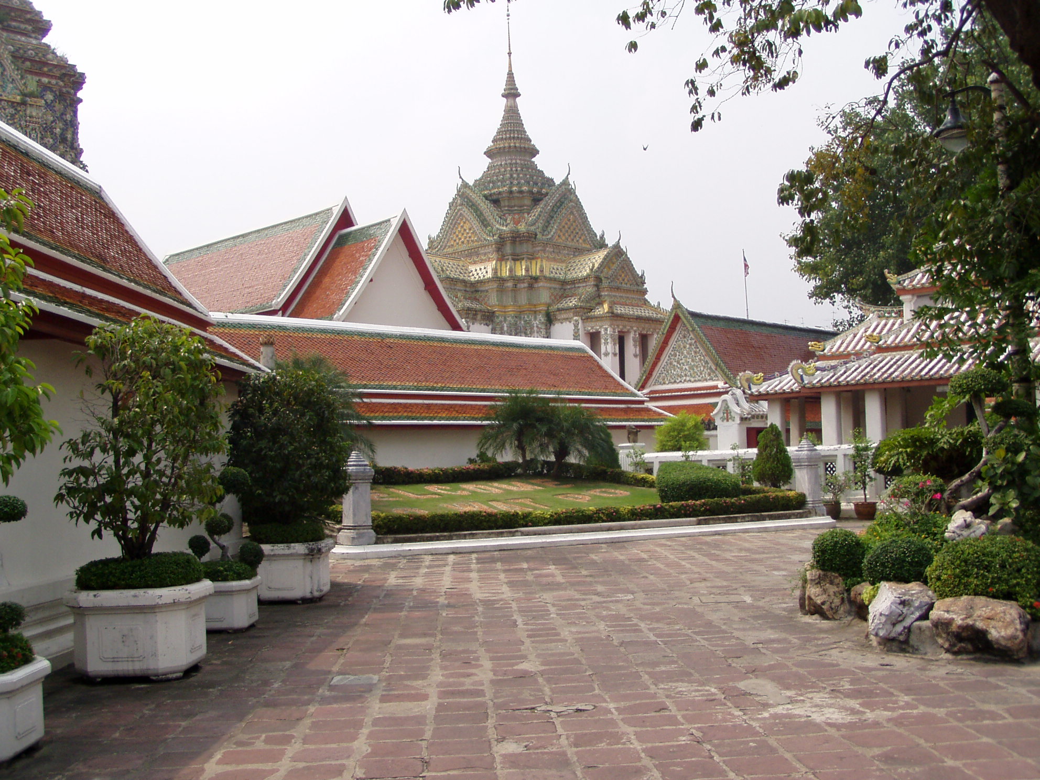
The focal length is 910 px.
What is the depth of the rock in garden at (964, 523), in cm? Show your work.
Edge pixels: (947, 525), (988, 525)
Actual size ≈ 28.4 cm
Size in the image = 988 − 947 = 41 px
Depth = focal length × actual size / size in the image = 910 × 28.4 / 41 = 630.3 cm
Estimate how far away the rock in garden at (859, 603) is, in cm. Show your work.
Edge pixels: (867, 581), (863, 620)
Actual size ≈ 28.3 cm
Size in the image = √((867 − 863)² + (620 − 581)²) = 39 px
Depth = focal length × actual size / size in the image = 910 × 28.3 / 39 = 660.3 cm
